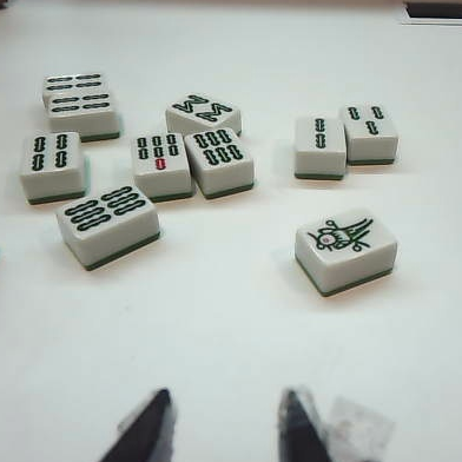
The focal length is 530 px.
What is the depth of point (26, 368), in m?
0.231
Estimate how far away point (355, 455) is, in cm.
20.4
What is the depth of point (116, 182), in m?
0.340
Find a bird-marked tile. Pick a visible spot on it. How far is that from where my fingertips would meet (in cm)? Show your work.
Where the fingertips would meet: pixel (227, 411), depth ~ 9.5 cm
Bird-marked tile: pixel (347, 249), depth ~ 26.2 cm
Forward = object depth - fingertip depth = 26.2 - 9.5 = 16.7 cm
Right of the fingertips ~ 4.2 cm
Down from the fingertips ~ -1.2 cm
Total distance = sqrt(forward**2 + right**2 + down**2) = sqrt(16.7**2 + 4.2**2 + (-1.2)**2) = 17.3 cm
